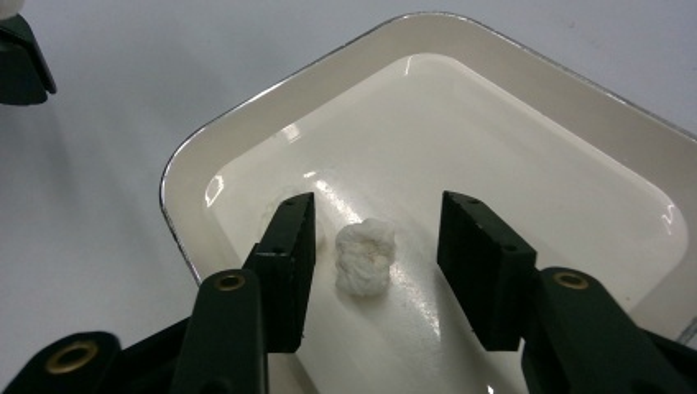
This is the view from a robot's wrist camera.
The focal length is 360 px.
Question: How far is the spot at x=58, y=210 to the spot at x=449, y=240 in centimetres? Number only.
Answer: 16.6

Question: closer one? the spot at x=346, y=360 / the spot at x=474, y=150
Answer: spot at x=346, y=360

Question: Which lies at a shorter distance from the camera: the spot at x=515, y=140 or the spot at x=449, y=240?
Answer: spot at x=449, y=240

Question: which one is more distant the spot at x=58, y=210 or the spot at x=656, y=158
Answer: spot at x=58, y=210

Question: Distance between the spot at x=346, y=360 and the spot at x=474, y=150 please
Give it in centimetres. Number only.
Answer: 9.1

